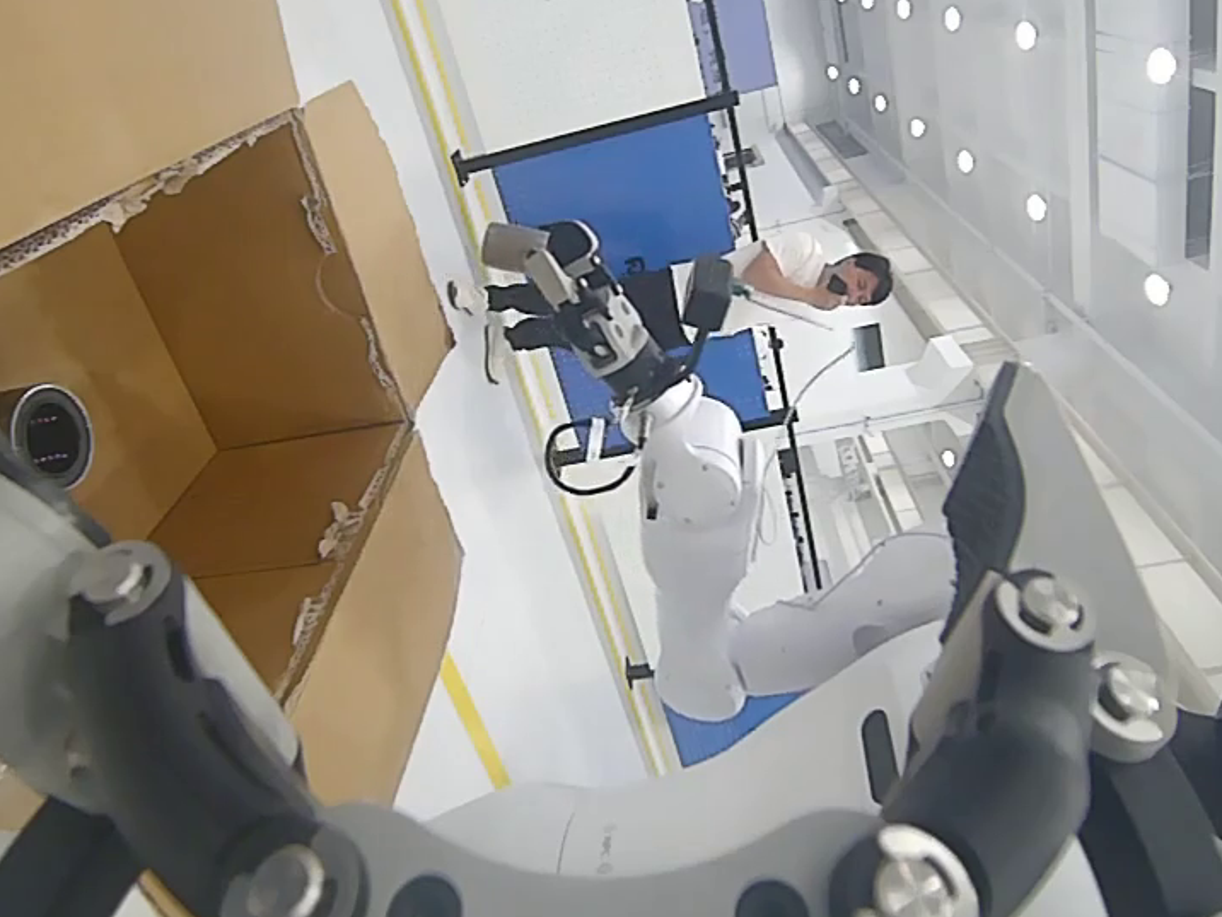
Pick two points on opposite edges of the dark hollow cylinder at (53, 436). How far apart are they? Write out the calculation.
Real size ≈ 5.0 cm
Edge pixels: (22, 388), (81, 478)
Apparent size = sqrt((81 - 22)^2 + (478 - 388)^2) = 108 px
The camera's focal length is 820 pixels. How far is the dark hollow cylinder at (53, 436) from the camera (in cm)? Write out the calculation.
Depth = focal length * real size / apparent size = 820 * 5.0 / 108 = 38.0 cm
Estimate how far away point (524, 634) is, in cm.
306.2
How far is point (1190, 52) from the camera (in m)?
5.462
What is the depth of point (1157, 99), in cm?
568.4
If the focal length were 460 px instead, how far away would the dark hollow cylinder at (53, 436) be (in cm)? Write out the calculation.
Depth = focal length * real size / apparent size = 460 * 5.0 / 108 = 21.3 cm
